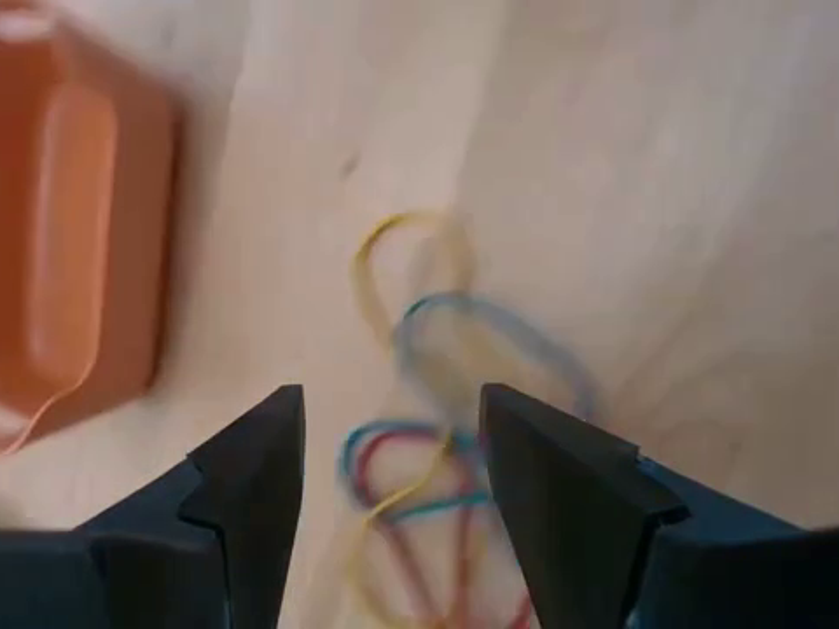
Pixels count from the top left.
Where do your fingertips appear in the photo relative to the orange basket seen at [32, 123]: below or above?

The fingertips appear below the orange basket seen at [32, 123] in the photo.

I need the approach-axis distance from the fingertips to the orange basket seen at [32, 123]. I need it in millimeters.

The forward offset of the orange basket from the gripper's fingertips along the approach axis is 170 mm.

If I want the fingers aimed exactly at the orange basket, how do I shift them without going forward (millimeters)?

Centering the claw on the orange basket means moving it 148 mm to the left and 53 mm up.

